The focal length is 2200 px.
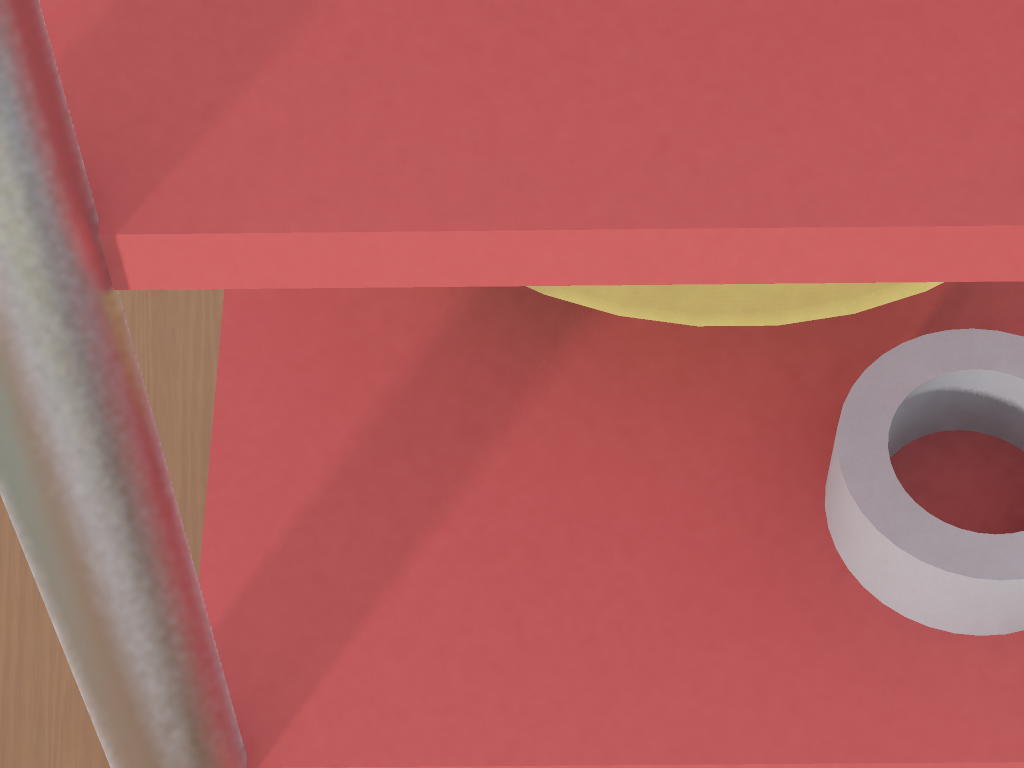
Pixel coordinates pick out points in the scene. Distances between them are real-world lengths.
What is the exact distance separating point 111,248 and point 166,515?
0.173ft

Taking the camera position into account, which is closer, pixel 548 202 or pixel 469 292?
pixel 548 202

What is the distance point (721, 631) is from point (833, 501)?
2.9 cm

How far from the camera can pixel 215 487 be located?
38.1 cm

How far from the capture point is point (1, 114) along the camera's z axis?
8.19 inches

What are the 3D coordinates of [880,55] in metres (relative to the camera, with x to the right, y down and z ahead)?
(0.042, -0.037, 0.249)

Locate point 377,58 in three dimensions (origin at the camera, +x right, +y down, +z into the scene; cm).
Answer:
(-1.5, -3.7, 25.0)

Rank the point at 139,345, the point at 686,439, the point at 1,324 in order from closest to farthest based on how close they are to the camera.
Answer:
the point at 1,324
the point at 686,439
the point at 139,345

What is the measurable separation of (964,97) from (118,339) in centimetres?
9.9

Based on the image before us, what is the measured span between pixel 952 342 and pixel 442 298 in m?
0.093

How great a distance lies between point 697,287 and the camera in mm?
384

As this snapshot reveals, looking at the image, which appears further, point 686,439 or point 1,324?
point 686,439

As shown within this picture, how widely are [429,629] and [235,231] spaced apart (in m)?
0.142

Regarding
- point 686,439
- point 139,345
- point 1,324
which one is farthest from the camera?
point 139,345

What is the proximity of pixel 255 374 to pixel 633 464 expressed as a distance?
0.230ft

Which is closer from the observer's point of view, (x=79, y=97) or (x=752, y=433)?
(x=79, y=97)

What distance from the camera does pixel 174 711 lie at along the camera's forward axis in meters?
0.314

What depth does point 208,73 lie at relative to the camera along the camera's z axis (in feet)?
0.816

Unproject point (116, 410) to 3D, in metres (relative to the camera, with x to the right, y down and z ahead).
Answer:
(-0.046, 0.003, 0.254)

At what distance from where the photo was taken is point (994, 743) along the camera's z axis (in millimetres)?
353

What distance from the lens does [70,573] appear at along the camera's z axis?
27.8cm

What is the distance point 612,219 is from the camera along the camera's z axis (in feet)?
0.775

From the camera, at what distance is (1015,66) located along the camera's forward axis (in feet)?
0.812
